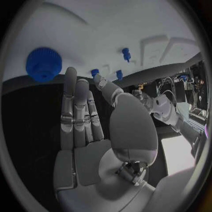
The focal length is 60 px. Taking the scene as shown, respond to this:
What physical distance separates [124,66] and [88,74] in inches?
4.38

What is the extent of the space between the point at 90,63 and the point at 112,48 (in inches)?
2.16

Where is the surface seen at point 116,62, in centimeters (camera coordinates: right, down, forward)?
(3.0, -8.7, 13.3)

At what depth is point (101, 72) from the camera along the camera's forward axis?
170 mm

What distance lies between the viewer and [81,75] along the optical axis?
0.156 metres

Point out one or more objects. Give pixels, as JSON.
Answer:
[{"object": "ridged blue knob", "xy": [43, 64]}]

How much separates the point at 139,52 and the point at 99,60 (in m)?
0.090

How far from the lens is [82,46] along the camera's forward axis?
69 millimetres

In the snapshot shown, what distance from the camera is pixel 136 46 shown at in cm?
8.1

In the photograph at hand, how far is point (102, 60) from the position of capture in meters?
0.116

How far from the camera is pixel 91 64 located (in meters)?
0.121

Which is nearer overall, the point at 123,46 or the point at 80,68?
the point at 123,46

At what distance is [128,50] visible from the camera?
0.285ft

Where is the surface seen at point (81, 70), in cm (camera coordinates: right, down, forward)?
(-5.5, -7.0, 12.9)

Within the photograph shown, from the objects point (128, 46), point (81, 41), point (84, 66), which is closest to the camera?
point (81, 41)

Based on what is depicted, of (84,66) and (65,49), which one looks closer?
(65,49)

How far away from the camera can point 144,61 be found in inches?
4.70
